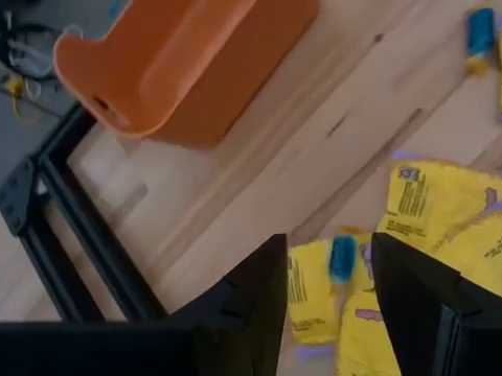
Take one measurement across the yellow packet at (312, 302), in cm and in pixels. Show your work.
True span ~ 6.9 cm
Edge pixels: (309, 244), (315, 344)
Span in pixels = sqrt((315 - 309)**2 + (344 - 244)**2) = 100 px
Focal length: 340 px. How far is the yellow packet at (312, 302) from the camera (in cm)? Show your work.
Depth = focal length * true span / span in pixels = 340 * 6.9 / 100 = 23.5 cm
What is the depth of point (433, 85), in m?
0.243
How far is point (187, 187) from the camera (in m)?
0.298
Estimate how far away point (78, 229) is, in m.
0.306
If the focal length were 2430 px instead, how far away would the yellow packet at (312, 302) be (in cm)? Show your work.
Depth = focal length * true span / span in pixels = 2430 * 6.9 / 100 = 167.7 cm
